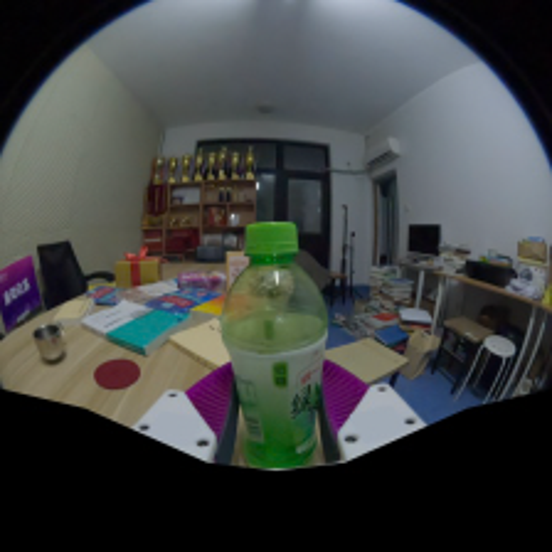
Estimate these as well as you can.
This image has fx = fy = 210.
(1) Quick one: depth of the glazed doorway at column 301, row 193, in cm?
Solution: 330.4 centimeters
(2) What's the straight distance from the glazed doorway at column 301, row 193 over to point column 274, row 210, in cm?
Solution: 53.8 centimeters
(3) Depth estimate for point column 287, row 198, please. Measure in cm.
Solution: 327.8 centimeters
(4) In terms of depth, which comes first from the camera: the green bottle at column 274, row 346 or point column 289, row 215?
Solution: The green bottle at column 274, row 346
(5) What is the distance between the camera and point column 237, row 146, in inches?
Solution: 118.0 inches
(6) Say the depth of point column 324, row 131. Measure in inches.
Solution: 123.6 inches
